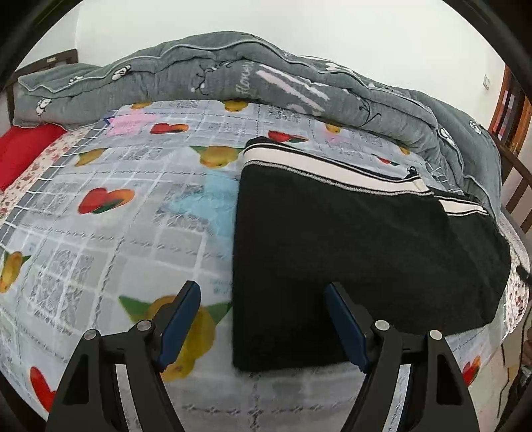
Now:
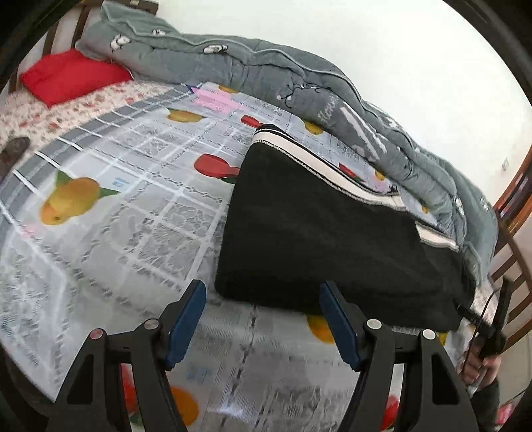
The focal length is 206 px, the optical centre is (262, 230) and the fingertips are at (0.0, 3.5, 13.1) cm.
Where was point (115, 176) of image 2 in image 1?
[30, 242]
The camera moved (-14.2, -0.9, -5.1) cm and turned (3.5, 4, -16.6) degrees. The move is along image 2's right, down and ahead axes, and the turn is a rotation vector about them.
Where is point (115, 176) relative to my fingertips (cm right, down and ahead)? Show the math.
Match in image 1: (30, 242)
Lens distortion: too large to triangulate
Depth by eye: about 15.1 cm
Right of the camera: about -13.8 cm
Down from the camera: about -5.1 cm
Offset = (right, down, depth) - fingertips = (-13.8, -5.1, 15.1) - (0.0, 3.5, 13.1) = (-13.8, -8.6, 2.0) cm
Would the fingertips close on that exact spot? no
